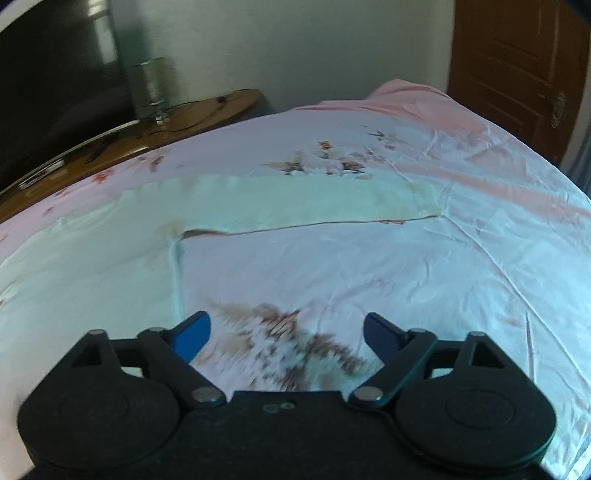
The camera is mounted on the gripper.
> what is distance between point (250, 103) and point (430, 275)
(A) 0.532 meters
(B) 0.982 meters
(B)
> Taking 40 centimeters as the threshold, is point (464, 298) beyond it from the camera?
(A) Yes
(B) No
(B)
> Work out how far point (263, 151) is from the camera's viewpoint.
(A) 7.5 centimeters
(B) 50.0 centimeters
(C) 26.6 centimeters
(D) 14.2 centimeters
(B)
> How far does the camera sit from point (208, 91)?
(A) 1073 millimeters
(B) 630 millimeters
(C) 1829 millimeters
(A)
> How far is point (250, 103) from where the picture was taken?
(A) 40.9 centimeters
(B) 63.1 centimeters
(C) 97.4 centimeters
(C)
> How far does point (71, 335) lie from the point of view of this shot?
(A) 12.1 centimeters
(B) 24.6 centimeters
(B)
